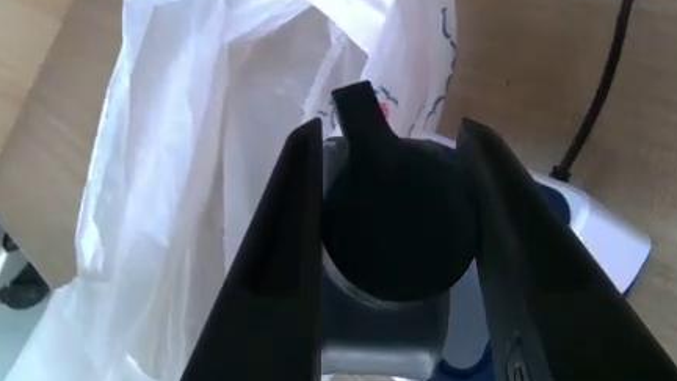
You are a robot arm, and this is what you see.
- What's the depth to the bag at 245,90?
- Approximately 360 mm.
- How far away from the viewer does point 671,283 sit?
- I'd say 216 mm.
- Range to point 380,237?
- 101 mm or so.
